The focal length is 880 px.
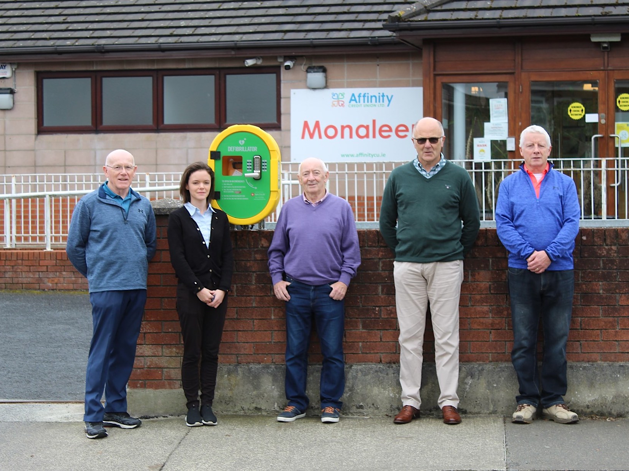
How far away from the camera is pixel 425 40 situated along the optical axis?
12286 mm

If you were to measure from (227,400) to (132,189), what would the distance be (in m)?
1.58

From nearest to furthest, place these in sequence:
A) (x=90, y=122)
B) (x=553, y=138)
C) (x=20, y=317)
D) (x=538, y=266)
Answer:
(x=538, y=266)
(x=20, y=317)
(x=553, y=138)
(x=90, y=122)

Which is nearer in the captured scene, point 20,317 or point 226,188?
point 226,188

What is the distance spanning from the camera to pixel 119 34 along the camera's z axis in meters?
14.4

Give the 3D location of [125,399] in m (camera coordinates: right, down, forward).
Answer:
(-1.25, 1.09, 5.88)

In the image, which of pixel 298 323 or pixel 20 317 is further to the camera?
pixel 20 317

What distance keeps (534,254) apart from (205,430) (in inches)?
93.5

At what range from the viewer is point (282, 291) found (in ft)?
19.0

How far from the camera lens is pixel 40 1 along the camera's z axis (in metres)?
15.7

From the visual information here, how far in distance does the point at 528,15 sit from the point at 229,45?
468 cm

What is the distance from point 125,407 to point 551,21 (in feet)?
27.1

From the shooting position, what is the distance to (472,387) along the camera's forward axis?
5.91 m

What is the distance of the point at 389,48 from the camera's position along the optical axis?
13617 millimetres

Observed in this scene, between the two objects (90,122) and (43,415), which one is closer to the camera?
(43,415)

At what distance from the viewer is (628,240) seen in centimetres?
582

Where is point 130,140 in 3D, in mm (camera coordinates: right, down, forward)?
(-3010, -1565, 14476)

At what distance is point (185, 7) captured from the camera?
49.2ft

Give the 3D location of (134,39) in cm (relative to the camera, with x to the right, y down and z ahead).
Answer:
(-291, -317, 1427)

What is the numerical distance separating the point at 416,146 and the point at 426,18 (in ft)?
21.9

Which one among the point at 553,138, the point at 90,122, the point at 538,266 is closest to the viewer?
the point at 538,266

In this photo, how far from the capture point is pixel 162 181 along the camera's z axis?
13.1 meters

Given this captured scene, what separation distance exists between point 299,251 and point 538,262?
152cm
